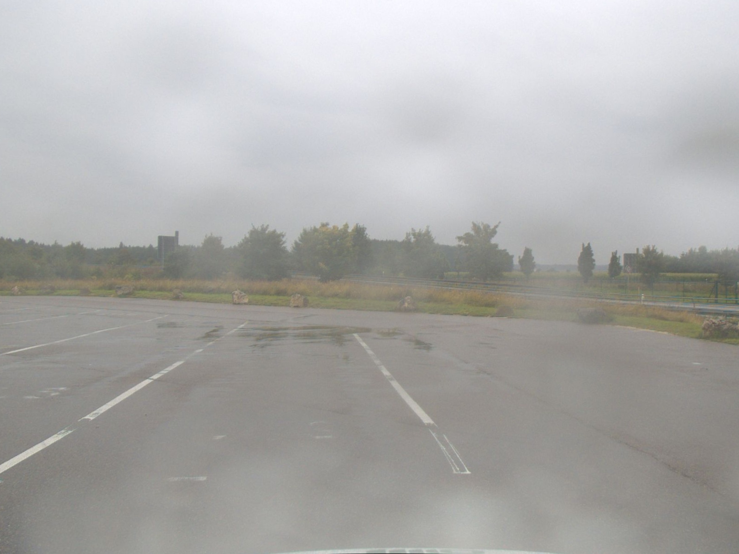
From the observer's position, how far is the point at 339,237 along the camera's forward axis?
235ft

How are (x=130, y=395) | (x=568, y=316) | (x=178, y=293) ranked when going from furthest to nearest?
(x=178, y=293) > (x=568, y=316) > (x=130, y=395)

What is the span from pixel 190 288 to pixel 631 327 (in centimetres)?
3143

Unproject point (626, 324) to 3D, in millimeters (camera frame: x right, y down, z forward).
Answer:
(7942, 1402, 22933)

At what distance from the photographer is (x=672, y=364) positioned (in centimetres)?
1288

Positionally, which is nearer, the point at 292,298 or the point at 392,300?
the point at 392,300

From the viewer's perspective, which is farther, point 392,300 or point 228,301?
point 228,301

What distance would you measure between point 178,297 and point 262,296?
17.5ft

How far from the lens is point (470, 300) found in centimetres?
3312

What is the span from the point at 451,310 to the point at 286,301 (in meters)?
10.6

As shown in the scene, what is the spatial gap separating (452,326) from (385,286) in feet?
59.6

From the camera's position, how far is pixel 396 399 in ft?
30.8

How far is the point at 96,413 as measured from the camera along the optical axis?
8.33 meters

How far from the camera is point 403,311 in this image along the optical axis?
104 ft

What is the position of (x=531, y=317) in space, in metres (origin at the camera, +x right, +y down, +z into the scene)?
(5.88, 1.42, 26.92)

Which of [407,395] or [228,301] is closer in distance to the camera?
[407,395]

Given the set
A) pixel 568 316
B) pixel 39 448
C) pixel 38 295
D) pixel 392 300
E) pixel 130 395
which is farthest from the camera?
pixel 38 295

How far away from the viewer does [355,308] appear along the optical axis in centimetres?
3388

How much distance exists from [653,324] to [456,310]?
990 centimetres

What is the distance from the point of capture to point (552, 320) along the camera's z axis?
993 inches

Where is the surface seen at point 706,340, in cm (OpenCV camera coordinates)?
(783, 141, 1714)

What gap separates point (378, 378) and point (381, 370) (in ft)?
4.06

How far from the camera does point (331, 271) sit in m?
71.9
